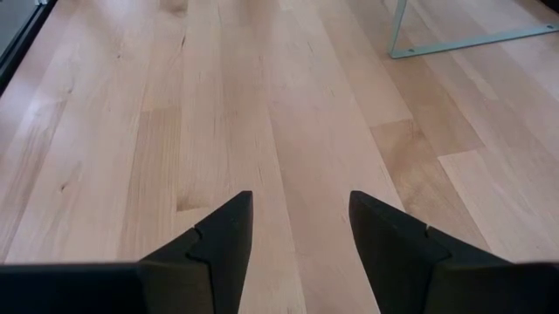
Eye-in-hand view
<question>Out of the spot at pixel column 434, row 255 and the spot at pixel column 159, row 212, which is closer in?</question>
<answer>the spot at pixel column 434, row 255</answer>
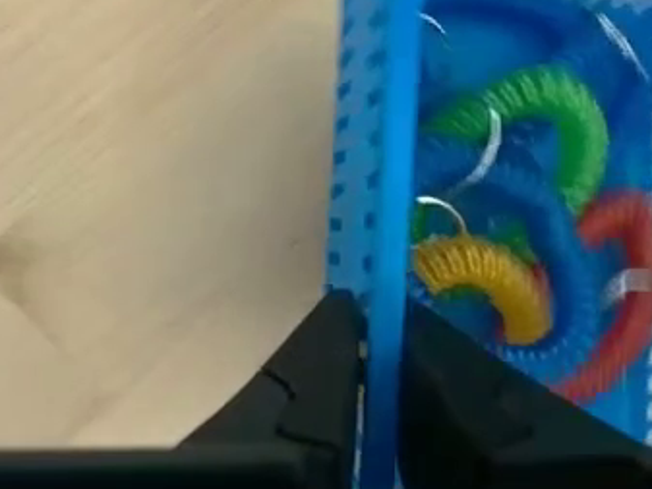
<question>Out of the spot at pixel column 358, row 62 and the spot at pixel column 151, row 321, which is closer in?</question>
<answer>the spot at pixel column 358, row 62</answer>
